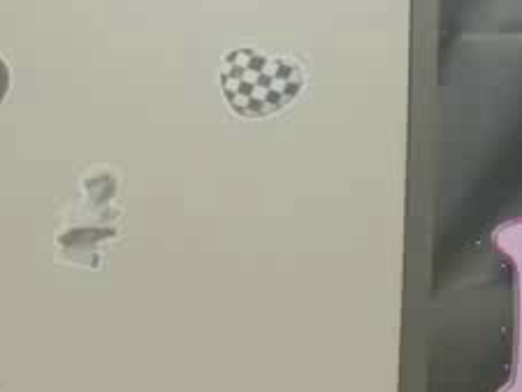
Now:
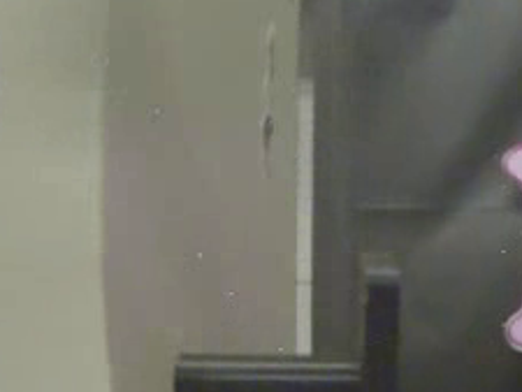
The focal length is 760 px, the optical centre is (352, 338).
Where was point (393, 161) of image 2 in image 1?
hidden
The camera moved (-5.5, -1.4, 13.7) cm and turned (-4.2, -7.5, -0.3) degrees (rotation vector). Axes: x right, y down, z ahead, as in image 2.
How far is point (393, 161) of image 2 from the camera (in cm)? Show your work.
In image 1: hidden, so can't triangulate
Depth by eye ~ 87.6 cm
